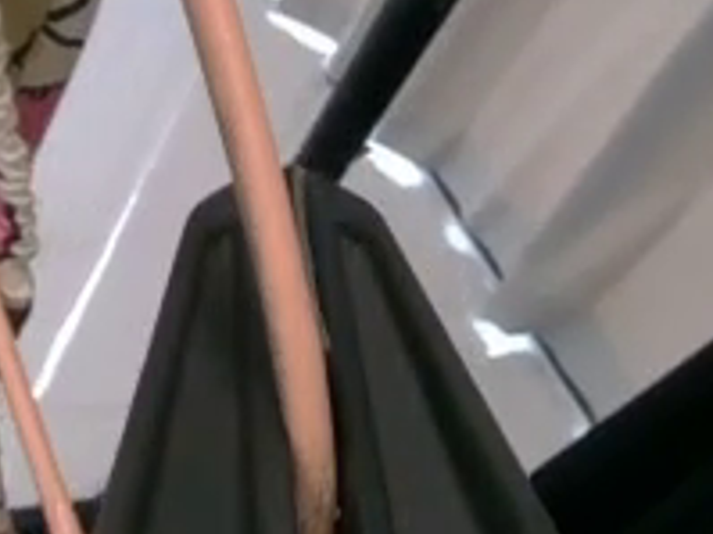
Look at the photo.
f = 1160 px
Operator: Which one is less deep in the scene, point <600, 173> or point <413, 177>?
Robot: point <600, 173>
Operator: For this image, determine the depth of point <134, 277>. Use centimeters. Just the number.
Robot: 154
Operator: which one closer to camera, point <700, 396> or point <438, 112>?
Robot: point <700, 396>
Operator: What's the camera depth reading for point <467, 159>, in centimeters? Just the number.
Robot: 189
